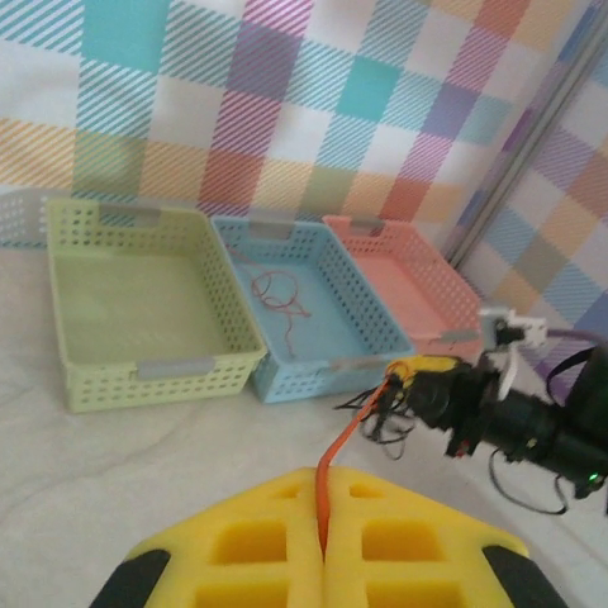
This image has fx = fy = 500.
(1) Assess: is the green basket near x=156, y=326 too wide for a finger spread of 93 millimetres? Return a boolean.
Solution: True
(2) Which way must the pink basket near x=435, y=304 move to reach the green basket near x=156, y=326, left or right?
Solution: Left
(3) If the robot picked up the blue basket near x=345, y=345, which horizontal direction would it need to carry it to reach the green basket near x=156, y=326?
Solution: Left
